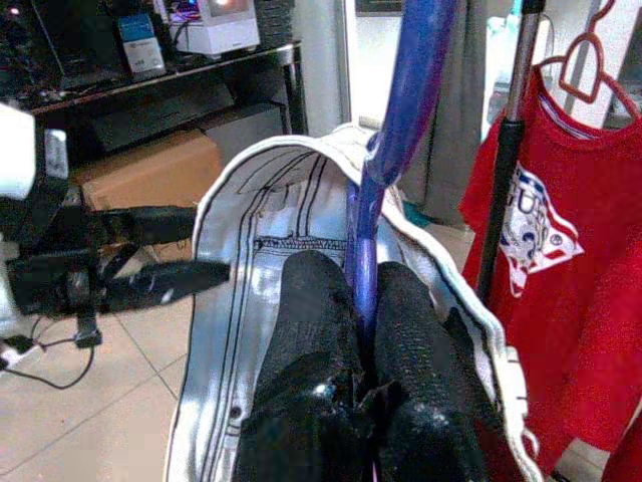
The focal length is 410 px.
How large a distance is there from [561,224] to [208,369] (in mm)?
464

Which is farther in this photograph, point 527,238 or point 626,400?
point 527,238

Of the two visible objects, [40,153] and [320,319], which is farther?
[40,153]

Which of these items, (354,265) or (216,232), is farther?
(216,232)

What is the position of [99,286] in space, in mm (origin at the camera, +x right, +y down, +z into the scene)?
(-114, 25, 207)

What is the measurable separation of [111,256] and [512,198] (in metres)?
0.529

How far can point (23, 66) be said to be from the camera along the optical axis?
1.197 metres

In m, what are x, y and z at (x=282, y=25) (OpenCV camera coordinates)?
(-0.147, -0.793, 1.512)

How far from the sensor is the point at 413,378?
0.198ft

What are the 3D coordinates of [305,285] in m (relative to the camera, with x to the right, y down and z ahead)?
(-0.003, 0.009, 0.078)

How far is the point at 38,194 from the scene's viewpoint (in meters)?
0.165

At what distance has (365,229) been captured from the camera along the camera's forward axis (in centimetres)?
8.6

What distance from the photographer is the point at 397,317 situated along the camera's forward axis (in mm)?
71

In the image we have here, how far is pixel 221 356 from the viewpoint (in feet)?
0.588

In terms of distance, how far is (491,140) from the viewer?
597mm

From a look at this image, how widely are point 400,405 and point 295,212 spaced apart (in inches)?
4.13

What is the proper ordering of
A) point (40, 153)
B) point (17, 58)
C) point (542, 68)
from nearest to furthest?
point (40, 153) → point (542, 68) → point (17, 58)

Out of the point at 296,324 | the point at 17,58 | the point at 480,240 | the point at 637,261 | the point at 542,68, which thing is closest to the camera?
the point at 296,324

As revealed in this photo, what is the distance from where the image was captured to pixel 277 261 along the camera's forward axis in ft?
0.552

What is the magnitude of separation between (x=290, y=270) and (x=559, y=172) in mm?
490

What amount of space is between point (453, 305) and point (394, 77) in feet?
0.179

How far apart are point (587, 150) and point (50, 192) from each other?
478mm

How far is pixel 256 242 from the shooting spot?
0.172 m
